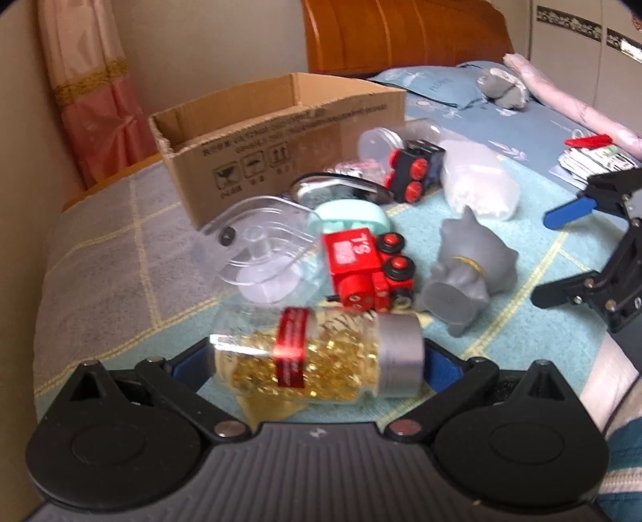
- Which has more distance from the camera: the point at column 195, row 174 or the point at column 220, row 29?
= point at column 220, row 29
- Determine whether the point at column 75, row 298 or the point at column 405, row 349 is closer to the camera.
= point at column 405, row 349
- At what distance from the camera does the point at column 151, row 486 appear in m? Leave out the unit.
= 0.037
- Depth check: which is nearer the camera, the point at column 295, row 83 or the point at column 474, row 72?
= point at column 295, row 83
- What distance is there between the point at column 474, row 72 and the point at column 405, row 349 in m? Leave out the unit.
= 1.512
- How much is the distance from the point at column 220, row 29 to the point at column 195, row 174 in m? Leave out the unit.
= 1.054
